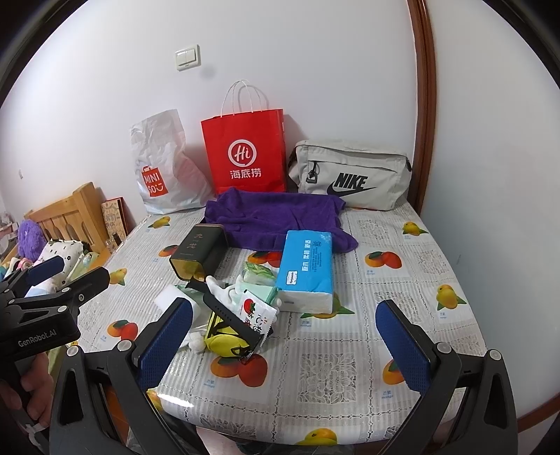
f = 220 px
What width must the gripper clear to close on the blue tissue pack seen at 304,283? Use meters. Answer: Approx. 0.085 m.
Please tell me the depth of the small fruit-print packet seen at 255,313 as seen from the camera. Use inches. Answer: Approx. 11.2 in.
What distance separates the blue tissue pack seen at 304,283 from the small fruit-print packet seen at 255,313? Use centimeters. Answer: Approx. 8.5 cm.
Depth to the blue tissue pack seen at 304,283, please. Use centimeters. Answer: Approx. 31.8 cm.
